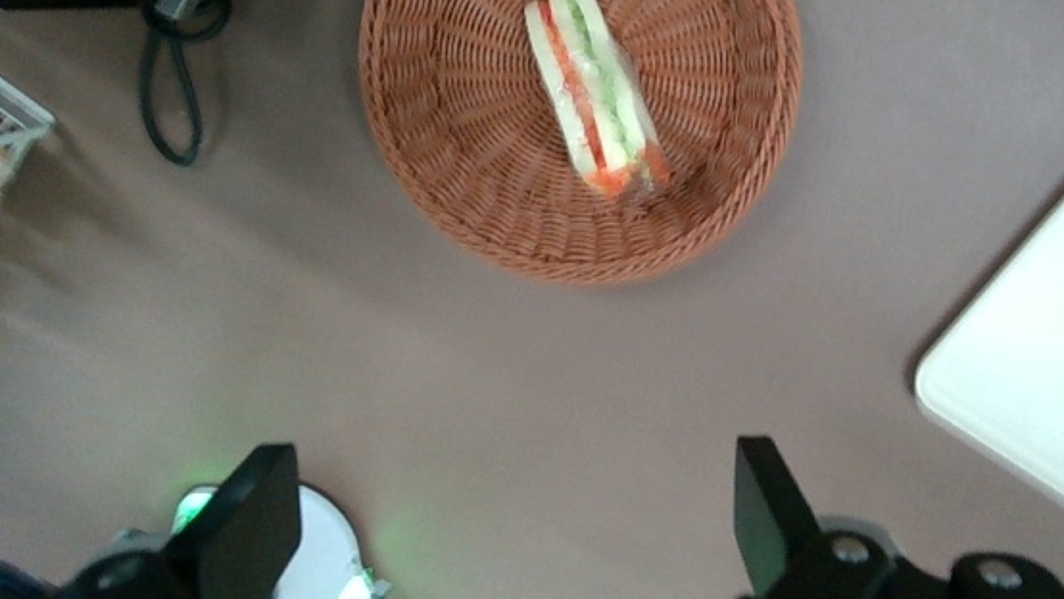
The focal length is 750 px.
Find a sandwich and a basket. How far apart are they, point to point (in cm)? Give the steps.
Sandwich: at (596, 89), depth ≈ 45.5 cm
Basket: at (461, 77), depth ≈ 54.6 cm
Difference across the image ≈ 10.4 cm
Depth difference = 54.6 - 45.5 = 9.1 cm
Distance = √(difference across the image² + depth difference²) = √(10.4² + 9.1²) = 13.8 cm
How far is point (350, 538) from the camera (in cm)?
66.7
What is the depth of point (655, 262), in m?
0.523
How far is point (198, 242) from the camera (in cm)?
61.4
